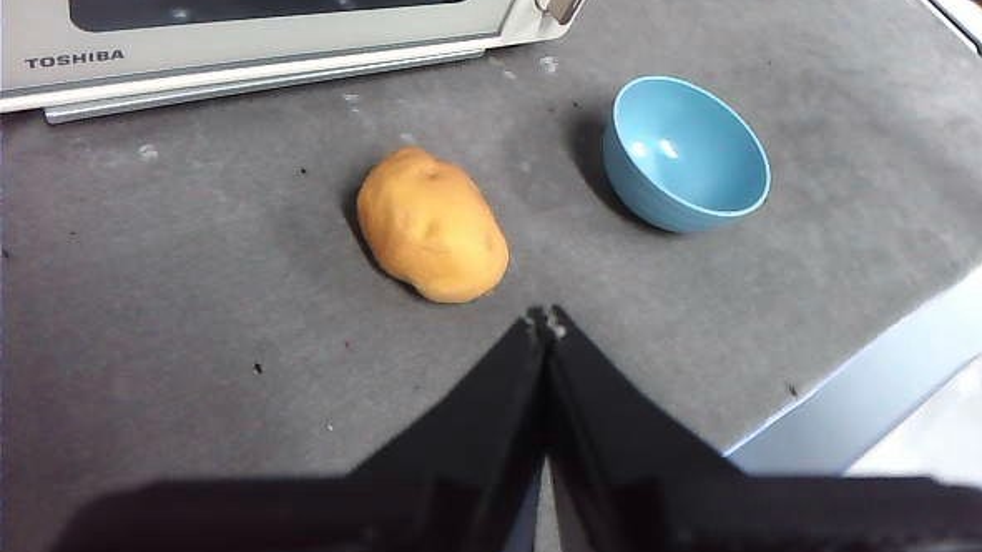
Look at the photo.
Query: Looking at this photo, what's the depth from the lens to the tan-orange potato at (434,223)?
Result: 39.5 cm.
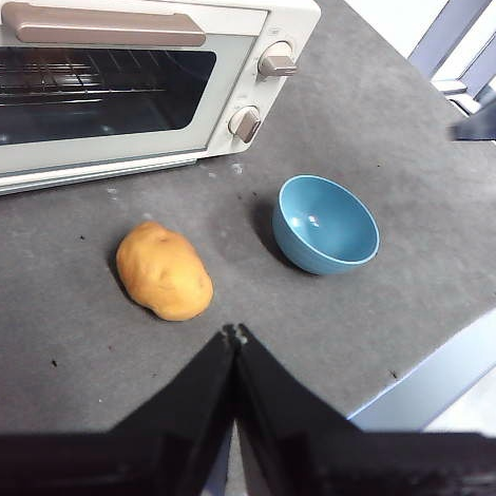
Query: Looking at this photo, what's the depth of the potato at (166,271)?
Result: 39.3 cm.
